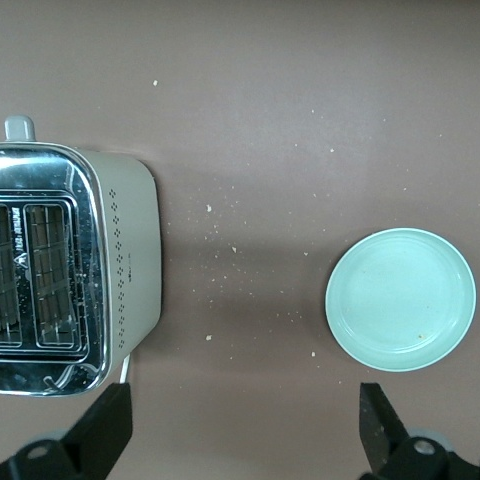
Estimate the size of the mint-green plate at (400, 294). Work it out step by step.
Actual span ~ 19.9 cm
Edges: (326, 300), (475, 300)
Span in pixels = 475 - 326 = 149 px
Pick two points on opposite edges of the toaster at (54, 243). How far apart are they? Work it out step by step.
Actual span ~ 24.3 cm
Edges: (54, 144), (54, 395)
Span in pixels = 395 - 144 = 251 px
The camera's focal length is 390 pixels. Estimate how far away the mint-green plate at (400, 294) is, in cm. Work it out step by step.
Distance from the camera = focal length * actual span / span in pixels = 390 * 19.9 / 149 = 52.1 cm
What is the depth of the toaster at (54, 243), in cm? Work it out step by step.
Distance from the camera = focal length * actual span / span in pixels = 390 * 24.3 / 251 = 37.8 cm
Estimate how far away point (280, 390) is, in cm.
56.6
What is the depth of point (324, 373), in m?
0.559
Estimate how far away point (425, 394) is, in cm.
55.8
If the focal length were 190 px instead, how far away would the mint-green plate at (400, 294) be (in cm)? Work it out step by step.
Distance from the camera = focal length * actual span / span in pixels = 190 * 19.9 / 149 = 25.4 cm
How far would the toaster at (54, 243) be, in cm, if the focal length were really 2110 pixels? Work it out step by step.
Distance from the camera = focal length * actual span / span in pixels = 2110 * 24.3 / 251 = 204.3 cm
